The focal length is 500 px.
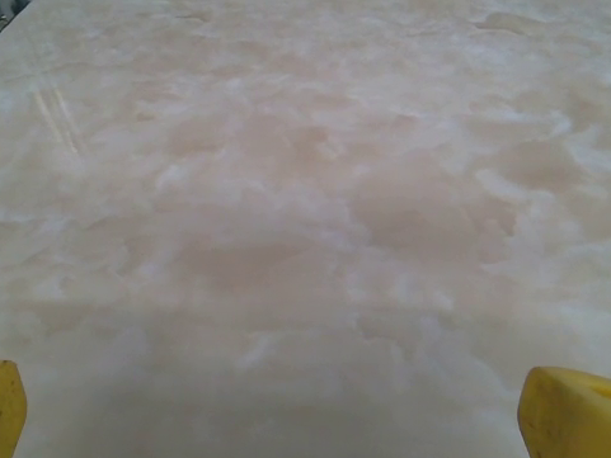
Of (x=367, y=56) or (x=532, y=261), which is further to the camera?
(x=367, y=56)

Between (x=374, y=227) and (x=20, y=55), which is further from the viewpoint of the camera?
(x=20, y=55)

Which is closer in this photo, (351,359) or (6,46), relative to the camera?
(351,359)

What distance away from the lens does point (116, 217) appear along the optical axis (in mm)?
224

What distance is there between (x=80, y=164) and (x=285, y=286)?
0.132m

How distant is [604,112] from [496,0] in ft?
0.449

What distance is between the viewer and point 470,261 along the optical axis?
0.206m

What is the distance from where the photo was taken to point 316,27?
13.36 inches

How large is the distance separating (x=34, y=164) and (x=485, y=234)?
0.223 meters

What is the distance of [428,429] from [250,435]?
0.186 ft

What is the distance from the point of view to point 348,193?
0.232 m

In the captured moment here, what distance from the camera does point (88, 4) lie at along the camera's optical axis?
14.85 inches

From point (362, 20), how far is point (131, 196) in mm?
210

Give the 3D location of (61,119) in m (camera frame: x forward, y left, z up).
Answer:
(0.276, 0.141, 0.063)

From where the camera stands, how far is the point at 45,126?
0.272 m

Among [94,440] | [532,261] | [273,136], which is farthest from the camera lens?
[273,136]

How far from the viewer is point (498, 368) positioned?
7.00 inches

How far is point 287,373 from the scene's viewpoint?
0.574 ft

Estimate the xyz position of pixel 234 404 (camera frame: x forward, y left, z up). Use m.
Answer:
(0.168, 0.024, -0.059)

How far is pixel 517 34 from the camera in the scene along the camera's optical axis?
0.326 m

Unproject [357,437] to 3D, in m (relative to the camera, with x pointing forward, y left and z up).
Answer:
(0.163, -0.016, -0.066)

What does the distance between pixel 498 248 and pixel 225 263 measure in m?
0.112

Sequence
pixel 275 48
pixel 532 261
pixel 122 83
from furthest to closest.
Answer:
pixel 275 48 > pixel 122 83 > pixel 532 261
